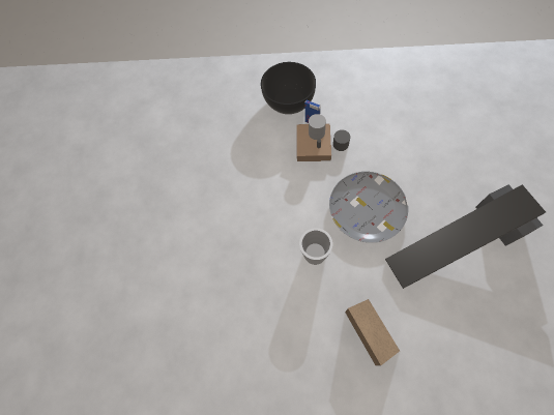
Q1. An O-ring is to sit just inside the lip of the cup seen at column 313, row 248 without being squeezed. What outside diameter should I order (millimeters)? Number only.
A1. 43

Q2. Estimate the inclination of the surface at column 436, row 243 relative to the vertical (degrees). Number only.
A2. 75

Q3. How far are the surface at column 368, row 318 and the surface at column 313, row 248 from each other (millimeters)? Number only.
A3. 138

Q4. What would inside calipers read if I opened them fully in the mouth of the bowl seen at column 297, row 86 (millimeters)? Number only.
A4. 101

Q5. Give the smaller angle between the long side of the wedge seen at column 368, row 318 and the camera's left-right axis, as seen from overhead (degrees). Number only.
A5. 63

